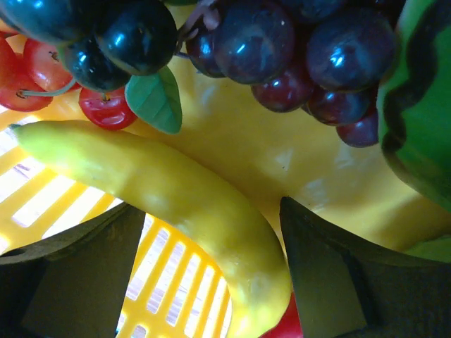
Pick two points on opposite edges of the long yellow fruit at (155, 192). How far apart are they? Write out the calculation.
Real size ≈ 12.8 cm
Edge pixels: (76, 120), (285, 311)
Apparent size = √((285 - 76)² + (311 - 120)²) = 283 px
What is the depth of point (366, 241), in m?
0.087
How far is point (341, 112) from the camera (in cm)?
8.3
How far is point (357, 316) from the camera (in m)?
0.067
